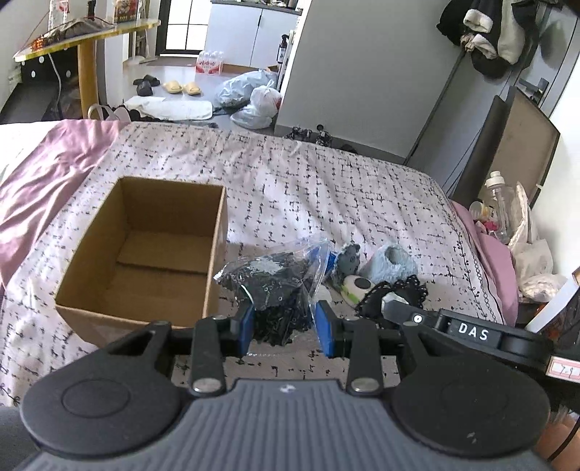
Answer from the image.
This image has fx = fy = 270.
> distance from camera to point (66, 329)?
23.1 centimeters or so.
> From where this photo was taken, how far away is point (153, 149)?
Around 51.6 centimeters.
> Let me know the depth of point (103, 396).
The depth is 4.6 centimeters.
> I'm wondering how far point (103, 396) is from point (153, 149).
Looks like 58.4 centimeters.
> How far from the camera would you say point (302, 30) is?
Estimated at 107.5 centimeters.
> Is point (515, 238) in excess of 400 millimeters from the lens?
yes
